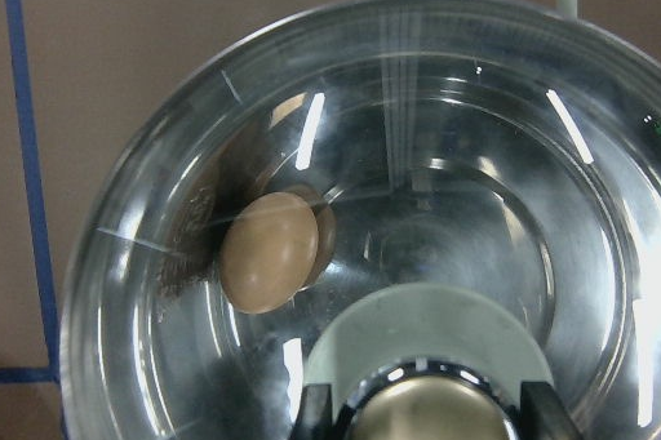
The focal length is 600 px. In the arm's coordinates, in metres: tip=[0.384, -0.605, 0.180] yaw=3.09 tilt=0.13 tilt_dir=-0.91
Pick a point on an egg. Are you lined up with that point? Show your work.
Egg: pixel (270, 244)
Spot straight below the gripper: (425, 416)
Error right in the picture ≈ -0.070 m
Error up in the picture ≈ 0.037 m
Picture right, in the arm's axes = (cos(yaw), sin(yaw)) = (cos(3.09), sin(3.09)) = (-0.999, 0.052)
Picture up, in the arm's axes = (-sin(yaw), cos(yaw)) = (-0.052, -0.999)
Move = error right × picture right + error up × picture up = -0.070 × (-0.999, 0.052) + 0.037 × (-0.052, -0.999) = (0.068, -0.041) m
Goal = tip + move = (0.384, -0.605) + (0.068, -0.041) = (0.452, -0.646) m
Distance to move = √(0.068² + (-0.041)²) = 0.079 m
Lined up (within 0.02 m)? 0.079 ≥ 0.02, so no
